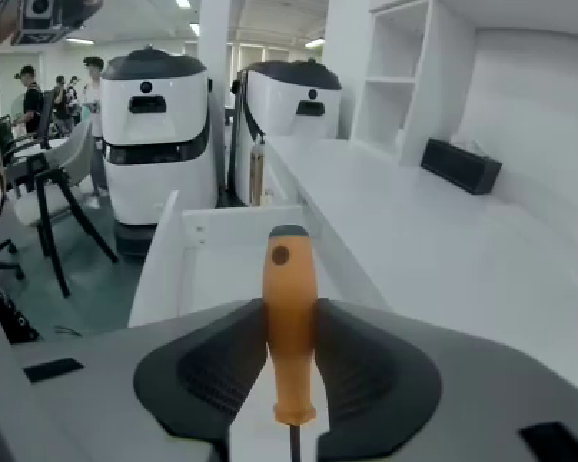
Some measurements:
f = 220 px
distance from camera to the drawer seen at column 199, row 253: 40.4 cm
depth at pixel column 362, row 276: 23.6 cm
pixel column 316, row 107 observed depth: 98.1 cm
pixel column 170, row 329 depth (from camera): 7.7 cm
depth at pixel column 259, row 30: 315.2 cm
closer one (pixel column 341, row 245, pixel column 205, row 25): pixel column 341, row 245
